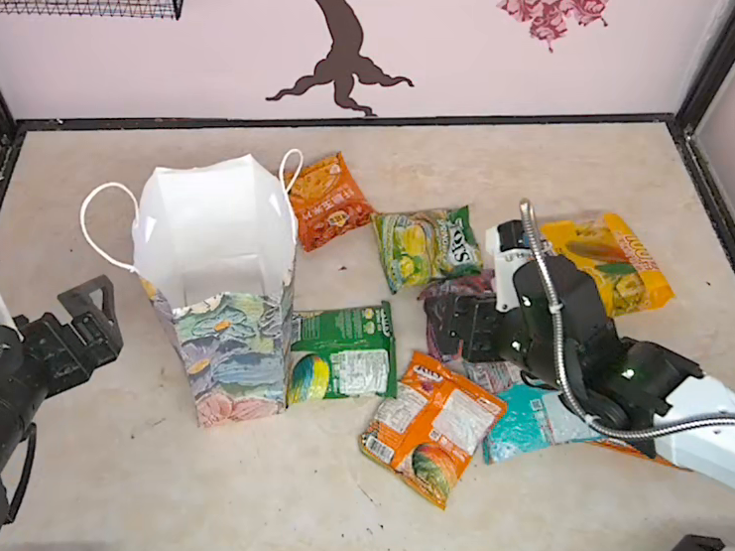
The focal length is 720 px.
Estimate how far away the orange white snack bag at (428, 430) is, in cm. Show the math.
Physical size ≈ 12.4 cm
Opposite edges: (383, 402), (474, 458)
Size in pixels = √((474 − 383)² + (458 − 402)²) = 107 px
Distance from the camera = focal length × physical size ÷ size in pixels = 720 × 12.4 ÷ 107 = 83.4 cm
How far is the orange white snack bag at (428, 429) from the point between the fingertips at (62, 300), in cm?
45.6
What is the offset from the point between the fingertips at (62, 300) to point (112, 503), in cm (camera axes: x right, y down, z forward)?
-0.7, 26.8, 18.4
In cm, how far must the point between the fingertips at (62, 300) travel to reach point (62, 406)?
32.5
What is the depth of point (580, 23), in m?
1.156
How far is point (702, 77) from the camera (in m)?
1.193
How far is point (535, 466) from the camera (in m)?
0.870
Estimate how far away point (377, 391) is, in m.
0.908
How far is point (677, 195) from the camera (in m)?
1.143
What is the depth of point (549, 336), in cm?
63.5
